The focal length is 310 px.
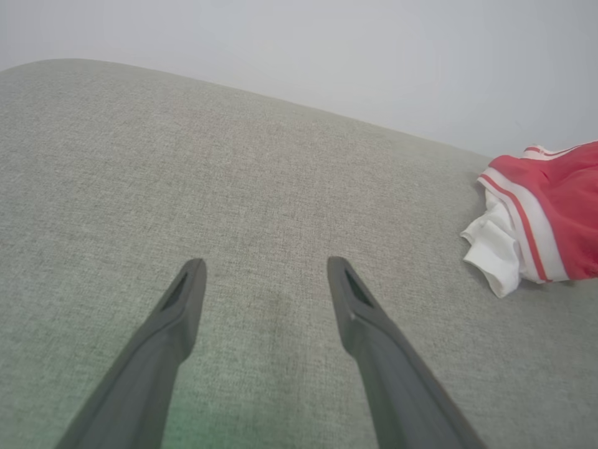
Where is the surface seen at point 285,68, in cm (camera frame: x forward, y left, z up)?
(50.4, 2.2, 26.0)

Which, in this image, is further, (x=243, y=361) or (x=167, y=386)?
(x=243, y=361)

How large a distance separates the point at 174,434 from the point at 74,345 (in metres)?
0.059

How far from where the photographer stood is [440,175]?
0.304 m

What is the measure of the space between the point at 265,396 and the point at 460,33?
22.49 inches

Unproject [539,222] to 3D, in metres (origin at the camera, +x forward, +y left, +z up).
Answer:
(0.205, -0.153, 0.001)

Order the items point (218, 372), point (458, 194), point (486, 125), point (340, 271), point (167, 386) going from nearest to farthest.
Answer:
point (167, 386)
point (340, 271)
point (218, 372)
point (458, 194)
point (486, 125)

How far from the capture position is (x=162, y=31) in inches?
18.08

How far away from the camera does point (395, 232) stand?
22.1 cm

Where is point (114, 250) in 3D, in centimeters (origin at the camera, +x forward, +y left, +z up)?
(15.9, 10.0, -1.4)

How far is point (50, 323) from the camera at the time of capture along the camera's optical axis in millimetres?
129

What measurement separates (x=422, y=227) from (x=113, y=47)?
21.83 inches

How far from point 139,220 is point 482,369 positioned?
0.678ft

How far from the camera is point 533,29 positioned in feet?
1.563

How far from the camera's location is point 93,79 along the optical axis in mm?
306

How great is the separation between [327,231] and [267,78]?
1.335ft

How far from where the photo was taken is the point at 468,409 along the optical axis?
153mm

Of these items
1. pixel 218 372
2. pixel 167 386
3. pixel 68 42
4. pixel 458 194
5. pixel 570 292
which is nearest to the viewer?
pixel 167 386

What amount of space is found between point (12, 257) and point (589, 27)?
75.6 cm

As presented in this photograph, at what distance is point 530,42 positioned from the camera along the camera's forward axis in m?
0.489

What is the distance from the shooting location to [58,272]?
0.471 feet

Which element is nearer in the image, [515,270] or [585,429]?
[585,429]

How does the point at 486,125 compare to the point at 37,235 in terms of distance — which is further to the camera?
the point at 486,125
